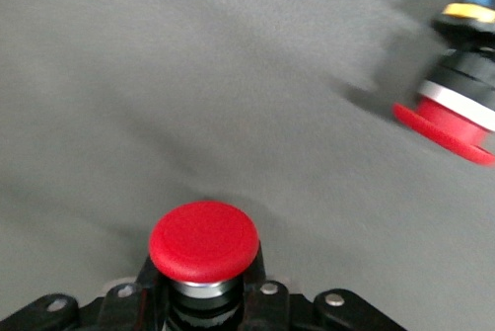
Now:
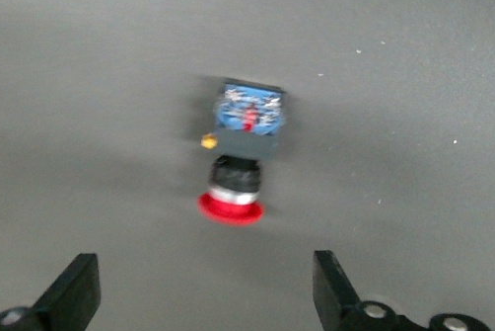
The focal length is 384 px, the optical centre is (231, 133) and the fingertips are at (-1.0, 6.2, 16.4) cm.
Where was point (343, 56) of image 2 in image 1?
out of view
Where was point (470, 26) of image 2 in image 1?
out of view
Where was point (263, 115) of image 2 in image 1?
out of view
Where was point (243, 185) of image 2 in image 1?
[490, 98]
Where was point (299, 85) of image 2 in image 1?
out of view
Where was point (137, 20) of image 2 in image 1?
out of view
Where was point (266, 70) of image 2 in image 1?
out of view
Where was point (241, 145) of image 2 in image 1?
out of view
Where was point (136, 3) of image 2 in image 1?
out of view
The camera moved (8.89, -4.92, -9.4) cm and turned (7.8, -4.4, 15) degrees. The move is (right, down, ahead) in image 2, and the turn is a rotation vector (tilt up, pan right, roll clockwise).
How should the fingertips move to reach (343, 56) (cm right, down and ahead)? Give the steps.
Match in image 1: out of view, so can't triangulate
Depth by eye ~ 22.0 cm
Right of the camera = (x - centre x) * depth / focal length = (343 - 231) * 22.0 / 384 = 6.4 cm
Down from the camera = (y - centre y) * depth / focal length = (56 - 133) * 22.0 / 384 = -4.4 cm
From the fingertips = (right, down, depth) - fingertips = (6.4, -4.4, 22.0) - (-1.0, 6.2, 16.4) = (7.4, -10.6, 5.6) cm
Between the fingers? no
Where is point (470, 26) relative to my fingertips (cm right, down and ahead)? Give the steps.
Match in image 1: out of view, so can't triangulate
Depth by eye ~ 21.5 cm
Right of the camera ~ 13.6 cm
Down from the camera ~ -6.1 cm
From the fingertips = (right, down, depth) - fingertips = (13.6, -6.1, 21.5) - (-1.0, 6.2, 16.4) = (14.6, -12.3, 5.1) cm
Between the fingers? no
